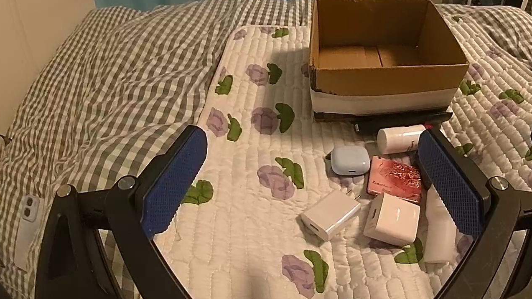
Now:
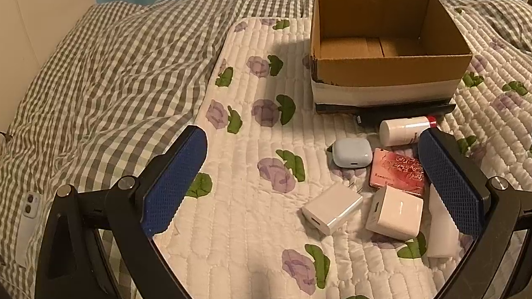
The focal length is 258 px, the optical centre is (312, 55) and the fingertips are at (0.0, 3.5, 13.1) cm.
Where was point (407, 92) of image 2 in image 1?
[404, 100]
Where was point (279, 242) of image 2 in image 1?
[279, 247]
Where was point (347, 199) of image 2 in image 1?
[345, 206]
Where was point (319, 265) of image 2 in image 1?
[318, 270]
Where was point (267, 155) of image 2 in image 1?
[266, 163]
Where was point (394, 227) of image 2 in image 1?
[391, 233]
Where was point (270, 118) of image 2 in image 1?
[269, 126]
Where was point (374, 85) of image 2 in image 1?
[372, 94]
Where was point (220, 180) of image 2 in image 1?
[221, 187]
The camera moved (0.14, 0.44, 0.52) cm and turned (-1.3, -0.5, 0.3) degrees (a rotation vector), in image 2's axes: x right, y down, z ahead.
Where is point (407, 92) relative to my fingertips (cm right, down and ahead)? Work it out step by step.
Same point in image 1: (404, 100)
Lens distortion: small
With the camera's turn undone = (404, 100) rotated by (1.3, 0.5, -0.3) degrees = (406, 94)
Parallax in y = 94 - 92 = 2 px, too small to triangulate
Depth ~ 32.9 cm
Right of the camera ~ 12.9 cm
Down from the camera ~ 4.9 cm
From the fingertips = (right, down, depth) - fingertips = (12.9, 4.9, 32.9) - (0.0, 3.5, 13.1) = (12.9, 1.4, 19.8) cm
Between the fingers? no
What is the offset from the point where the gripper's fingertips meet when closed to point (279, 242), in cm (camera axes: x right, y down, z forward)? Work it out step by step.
Same point in image 1: (279, 247)
Lens distortion: too large to triangulate
Depth ~ 18.5 cm
Right of the camera ~ -2.9 cm
Down from the camera ~ 16.8 cm
From the fingertips = (right, down, depth) - fingertips = (-2.9, 16.8, 18.5) - (0.0, 3.5, 13.1) = (-2.9, 13.3, 5.4) cm
Between the fingers? no
